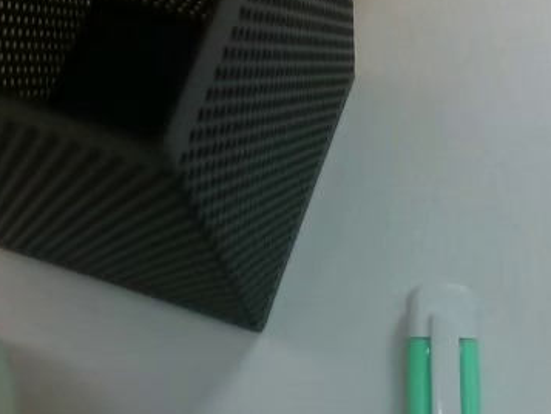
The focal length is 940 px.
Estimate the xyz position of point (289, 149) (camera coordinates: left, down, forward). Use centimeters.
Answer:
(-0.3, -1.2, 19.0)

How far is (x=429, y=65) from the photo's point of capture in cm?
23.8

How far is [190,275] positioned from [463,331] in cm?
6.2

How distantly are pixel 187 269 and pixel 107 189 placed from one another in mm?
38

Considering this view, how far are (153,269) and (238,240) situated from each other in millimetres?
27

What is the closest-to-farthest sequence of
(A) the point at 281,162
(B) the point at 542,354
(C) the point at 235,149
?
(C) the point at 235,149 < (A) the point at 281,162 < (B) the point at 542,354

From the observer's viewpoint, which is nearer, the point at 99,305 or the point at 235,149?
the point at 235,149

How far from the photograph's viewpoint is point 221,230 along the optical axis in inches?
6.12

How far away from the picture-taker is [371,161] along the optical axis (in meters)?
0.230

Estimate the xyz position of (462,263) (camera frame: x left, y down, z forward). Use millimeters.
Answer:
(-44, 13, 219)

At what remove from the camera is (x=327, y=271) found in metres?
0.222

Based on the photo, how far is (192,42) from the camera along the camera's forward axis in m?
0.243

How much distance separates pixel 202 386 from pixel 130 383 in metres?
0.017

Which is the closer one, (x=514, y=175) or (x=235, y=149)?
(x=235, y=149)

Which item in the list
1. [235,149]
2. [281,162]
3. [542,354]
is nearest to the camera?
[235,149]

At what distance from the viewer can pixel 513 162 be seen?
0.227 meters

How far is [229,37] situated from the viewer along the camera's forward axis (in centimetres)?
13.1

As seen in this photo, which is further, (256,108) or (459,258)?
(459,258)

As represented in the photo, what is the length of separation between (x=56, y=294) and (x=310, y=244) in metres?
0.062

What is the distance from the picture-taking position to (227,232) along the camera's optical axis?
0.160 m

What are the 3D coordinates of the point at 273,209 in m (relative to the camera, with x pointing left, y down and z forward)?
(0.000, 0.000, 0.192)

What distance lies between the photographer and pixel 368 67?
23.9 cm
